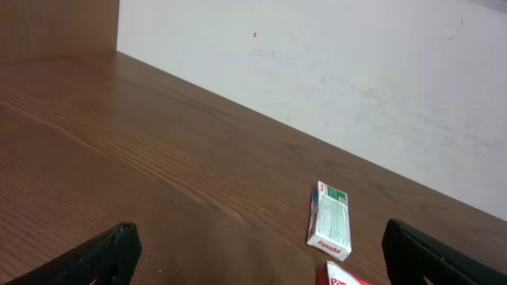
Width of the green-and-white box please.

Approximately 2.0 inches.

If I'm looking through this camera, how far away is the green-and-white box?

Somewhere near 12.8 inches.

